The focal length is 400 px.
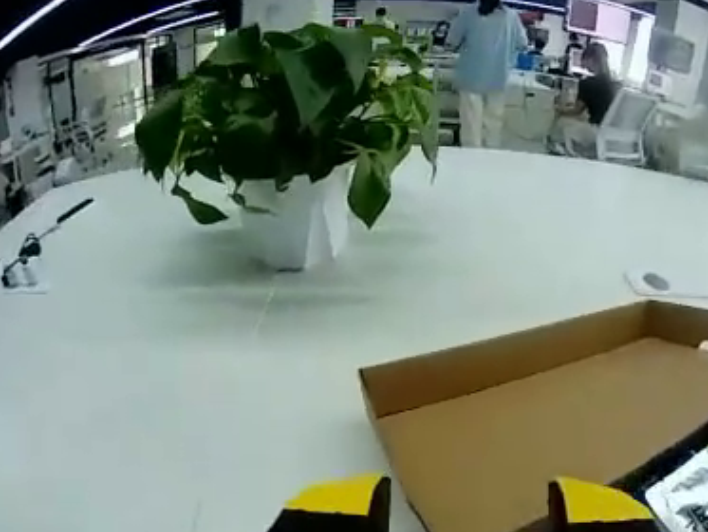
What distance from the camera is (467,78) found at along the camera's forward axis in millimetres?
2386

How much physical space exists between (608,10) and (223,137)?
3.299 m

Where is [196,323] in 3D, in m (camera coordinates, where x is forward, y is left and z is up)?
(0.431, 0.184, -0.061)

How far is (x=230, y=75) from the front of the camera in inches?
14.29

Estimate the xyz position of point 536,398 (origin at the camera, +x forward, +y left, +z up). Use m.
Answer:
(0.258, -0.129, -0.097)

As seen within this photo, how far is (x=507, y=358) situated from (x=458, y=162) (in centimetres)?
63.0

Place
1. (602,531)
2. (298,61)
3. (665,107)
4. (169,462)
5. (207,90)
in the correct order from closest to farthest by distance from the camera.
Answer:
(602,531) → (169,462) → (298,61) → (207,90) → (665,107)

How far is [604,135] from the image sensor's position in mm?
2099

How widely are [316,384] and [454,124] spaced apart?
2.748 meters

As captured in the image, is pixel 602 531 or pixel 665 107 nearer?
pixel 602 531

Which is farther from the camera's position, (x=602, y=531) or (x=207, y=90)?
(x=207, y=90)

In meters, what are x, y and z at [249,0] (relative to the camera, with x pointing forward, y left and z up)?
(4.382, 1.655, 3.446)

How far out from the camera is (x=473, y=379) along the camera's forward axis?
292 mm

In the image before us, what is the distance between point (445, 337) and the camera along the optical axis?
381mm

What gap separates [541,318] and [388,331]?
0.542ft

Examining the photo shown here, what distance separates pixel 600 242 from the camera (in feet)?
1.711

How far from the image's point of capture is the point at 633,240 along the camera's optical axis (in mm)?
524

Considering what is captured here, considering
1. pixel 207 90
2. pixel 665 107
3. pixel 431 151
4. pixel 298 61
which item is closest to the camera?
pixel 298 61

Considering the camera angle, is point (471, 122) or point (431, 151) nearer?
point (431, 151)

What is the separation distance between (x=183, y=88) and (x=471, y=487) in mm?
424

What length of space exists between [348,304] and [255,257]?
0.168 metres

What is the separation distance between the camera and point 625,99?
192.1cm

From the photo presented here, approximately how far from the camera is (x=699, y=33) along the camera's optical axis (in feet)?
10.245
